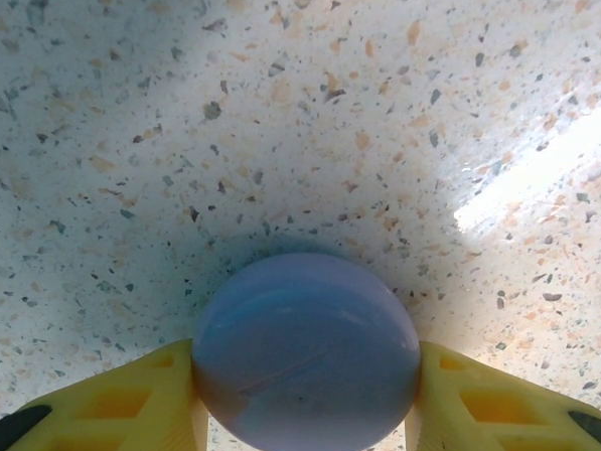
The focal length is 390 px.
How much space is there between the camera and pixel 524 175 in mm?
80

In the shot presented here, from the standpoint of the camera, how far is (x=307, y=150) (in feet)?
0.264

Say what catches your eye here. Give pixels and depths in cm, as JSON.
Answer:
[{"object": "smooth pale purple round case", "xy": [306, 349], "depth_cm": 7.3}]

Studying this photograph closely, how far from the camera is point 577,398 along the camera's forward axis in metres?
0.101

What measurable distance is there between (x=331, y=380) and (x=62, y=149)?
0.240 ft

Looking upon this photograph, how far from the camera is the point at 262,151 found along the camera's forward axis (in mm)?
81

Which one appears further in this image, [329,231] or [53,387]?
[53,387]

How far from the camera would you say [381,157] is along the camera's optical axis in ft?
0.263

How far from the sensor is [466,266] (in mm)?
89

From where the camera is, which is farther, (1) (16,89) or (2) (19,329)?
(2) (19,329)

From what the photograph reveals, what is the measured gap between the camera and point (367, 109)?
3.02 inches

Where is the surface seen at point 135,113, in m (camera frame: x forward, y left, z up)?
(0.079, 0.034, 0.023)

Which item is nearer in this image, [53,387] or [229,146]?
[229,146]

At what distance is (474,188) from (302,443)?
0.210ft

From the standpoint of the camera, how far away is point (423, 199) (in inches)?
3.28

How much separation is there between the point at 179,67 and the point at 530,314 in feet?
0.312

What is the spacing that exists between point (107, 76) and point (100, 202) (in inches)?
1.08

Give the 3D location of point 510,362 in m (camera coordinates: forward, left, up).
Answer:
(0.098, -0.053, -0.035)
